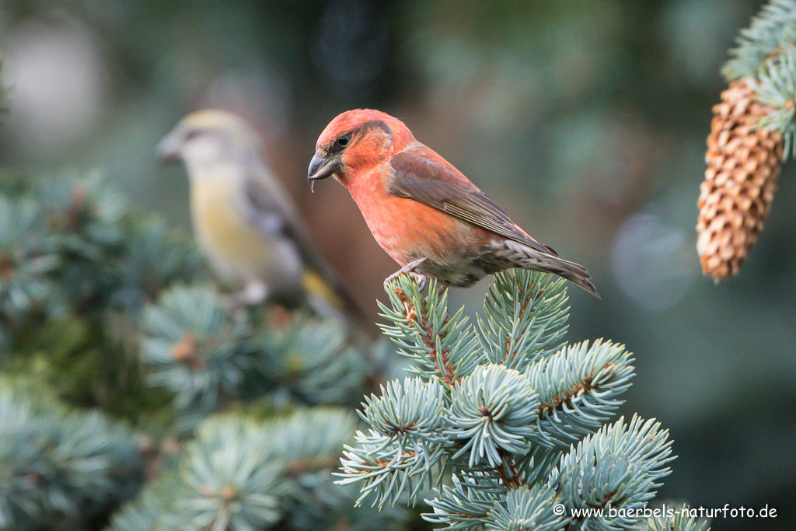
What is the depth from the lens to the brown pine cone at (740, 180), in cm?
450.9
